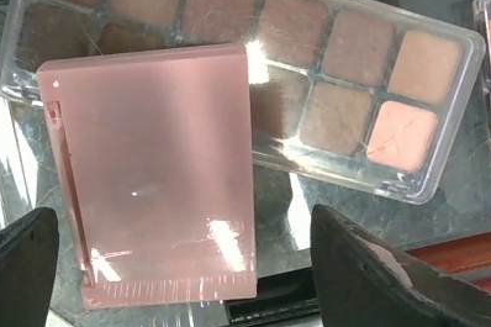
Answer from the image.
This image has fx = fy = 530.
If the pink case near (x=146, y=109) were slid straight up to the top edge of the photo, would it still be in the left half? Answer: yes
Is it true that the part of the pink case near (x=146, y=109) is anywhere but the right half of the image? Answer: yes
If you guide a person facing the camera toward the eyeshadow palette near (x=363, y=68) by clock directions, with 12 straight ahead, is it closer to 9 o'clock or 3 o'clock? Answer: 9 o'clock
Looking at a transparency of this image from its reverse side, is the eyeshadow palette to the right or left? Answer: left
